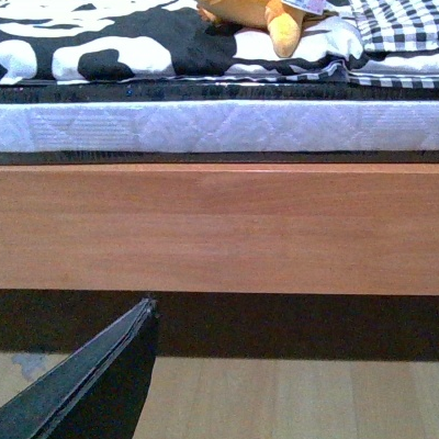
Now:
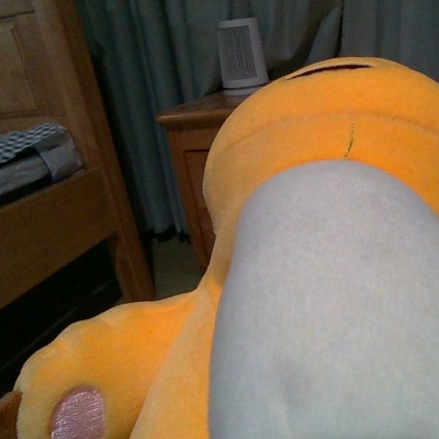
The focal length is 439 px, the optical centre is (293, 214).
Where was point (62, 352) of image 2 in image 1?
moved
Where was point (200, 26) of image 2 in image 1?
out of view
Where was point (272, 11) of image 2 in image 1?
out of view
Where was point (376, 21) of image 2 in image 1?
out of view
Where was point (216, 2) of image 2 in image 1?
out of view
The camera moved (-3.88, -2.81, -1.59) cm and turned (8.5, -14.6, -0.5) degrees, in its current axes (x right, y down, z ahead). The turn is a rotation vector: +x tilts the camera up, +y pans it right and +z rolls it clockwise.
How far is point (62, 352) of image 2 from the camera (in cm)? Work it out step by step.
Same point in image 1: it moved, so can't triangulate
Depth ≈ 11.3 cm
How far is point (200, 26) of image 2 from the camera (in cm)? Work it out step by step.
Same point in image 1: out of view, so can't triangulate
Depth ≈ 118.5 cm
